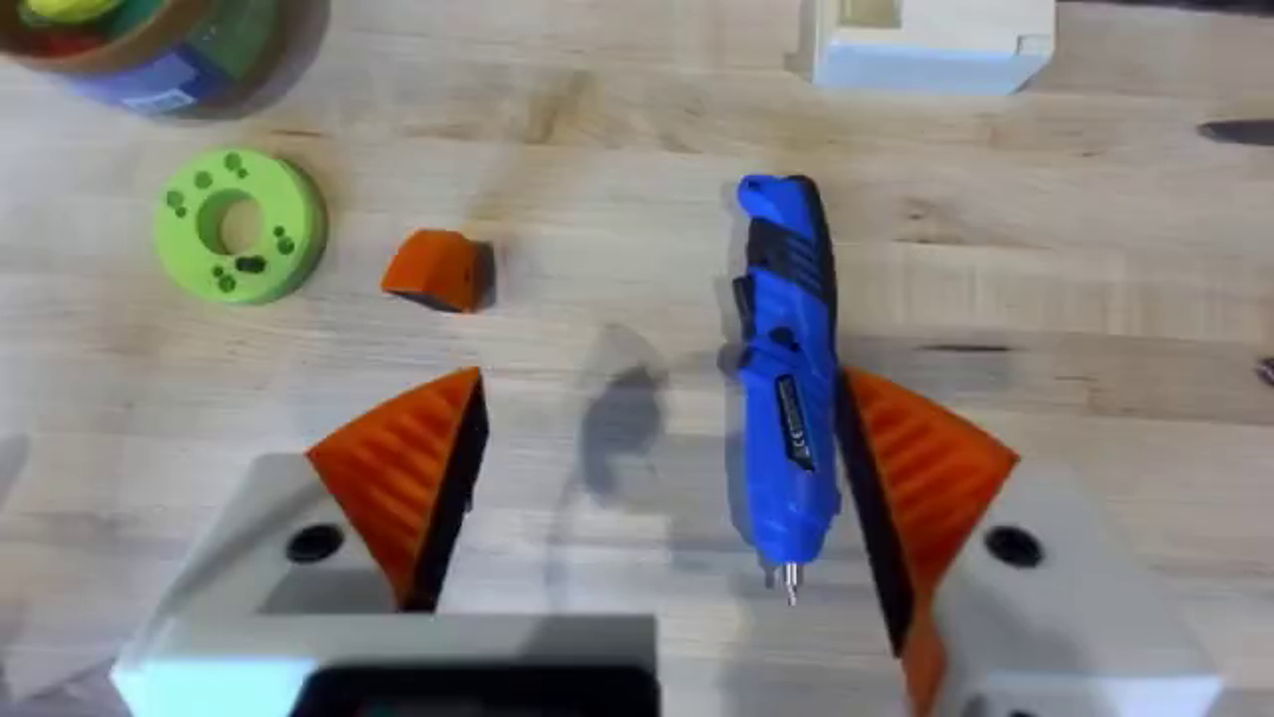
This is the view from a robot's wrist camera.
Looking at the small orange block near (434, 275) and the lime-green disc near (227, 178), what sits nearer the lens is the small orange block.
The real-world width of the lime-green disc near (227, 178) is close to 9.2 cm.
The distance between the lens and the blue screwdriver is 37.8 cm.
